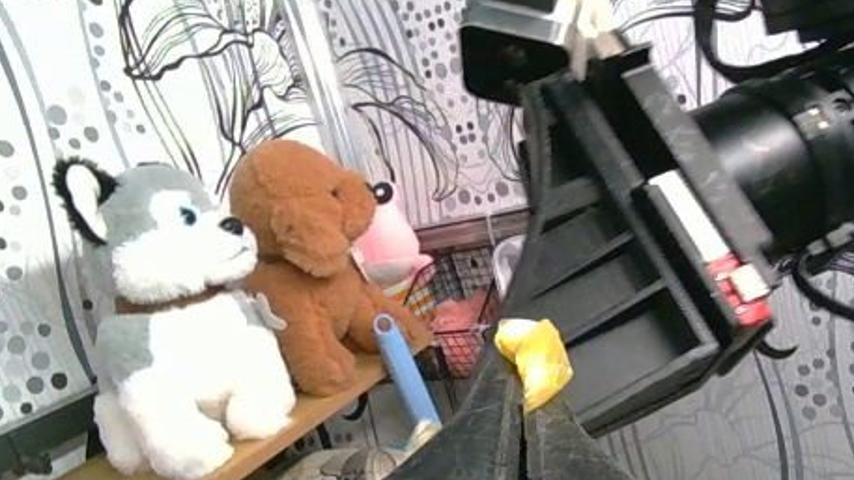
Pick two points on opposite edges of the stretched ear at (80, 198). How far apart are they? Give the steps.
Real size ≈ 5.0 cm
Endpoints: (74, 228), (88, 160)
Size in pixels = sqrt((88 - 74)^2 + (228 - 160)^2) = 69 px
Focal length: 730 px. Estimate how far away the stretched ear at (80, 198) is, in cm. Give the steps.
Distance = focal length * real size / size in pixels = 730 * 5.0 / 69 = 52.9 cm
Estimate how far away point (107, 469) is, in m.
0.576
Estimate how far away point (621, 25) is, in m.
0.737
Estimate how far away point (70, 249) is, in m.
0.664
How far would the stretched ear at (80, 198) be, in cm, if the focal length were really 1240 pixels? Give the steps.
Distance = focal length * real size / size in pixels = 1240 * 5.0 / 69 = 89.9 cm
